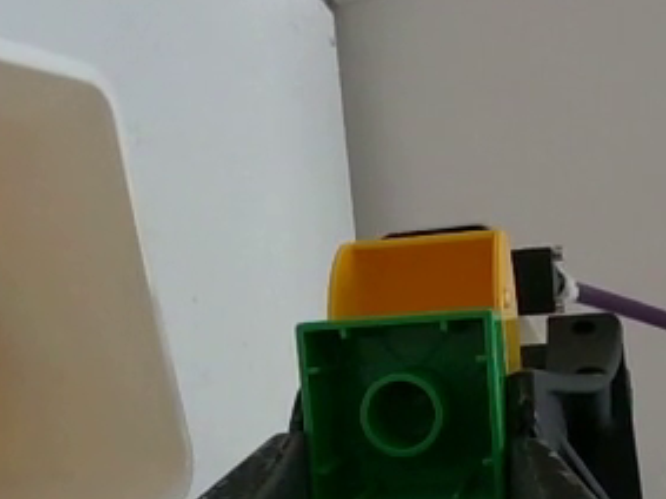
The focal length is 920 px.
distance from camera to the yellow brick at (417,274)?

I'd estimate 18.2 cm.

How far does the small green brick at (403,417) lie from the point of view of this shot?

Around 14.8 cm.

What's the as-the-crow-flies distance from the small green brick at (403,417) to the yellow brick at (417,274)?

Best guess: 4.1 cm.

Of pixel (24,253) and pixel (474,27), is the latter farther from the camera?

Yes

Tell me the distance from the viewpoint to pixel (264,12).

Around 71.0 cm.

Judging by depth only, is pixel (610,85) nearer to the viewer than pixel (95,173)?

No

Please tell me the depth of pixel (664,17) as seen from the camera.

Close to 79.0 cm.

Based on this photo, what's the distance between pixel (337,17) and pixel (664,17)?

Somewhere around 30.8 cm.

